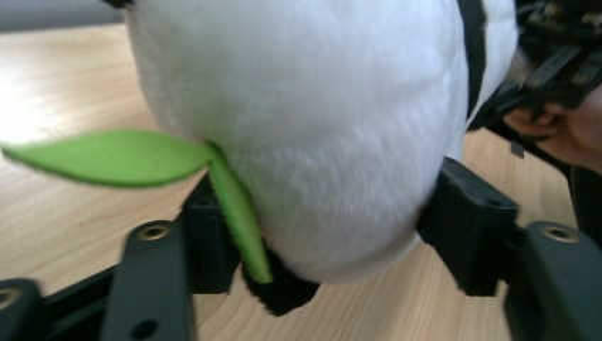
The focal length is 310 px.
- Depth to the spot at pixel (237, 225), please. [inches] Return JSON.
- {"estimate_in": 2.9}
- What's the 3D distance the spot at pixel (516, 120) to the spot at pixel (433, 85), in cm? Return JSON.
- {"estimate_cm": 23.0}
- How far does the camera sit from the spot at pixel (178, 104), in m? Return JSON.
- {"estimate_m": 0.071}
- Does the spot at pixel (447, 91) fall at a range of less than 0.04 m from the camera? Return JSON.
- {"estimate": false}
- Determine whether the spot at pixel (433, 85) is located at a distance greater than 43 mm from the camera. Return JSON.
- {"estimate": true}
